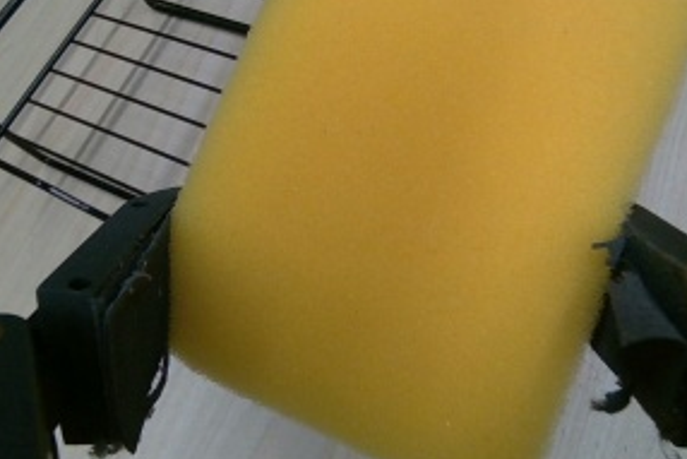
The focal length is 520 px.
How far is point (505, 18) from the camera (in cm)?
7.7
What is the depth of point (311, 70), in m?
0.08
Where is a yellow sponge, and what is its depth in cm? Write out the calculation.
Location: (411, 186)
Edge pixels: (241, 67), (624, 207)
Apparent size = sqrt((624 - 241)^2 + (207 - 67)^2) = 408 px
Real size: about 6.5 cm
Depth = focal length * real size / apparent size = 520 * 6.5 / 408 = 8.3 cm
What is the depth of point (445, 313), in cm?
7.7
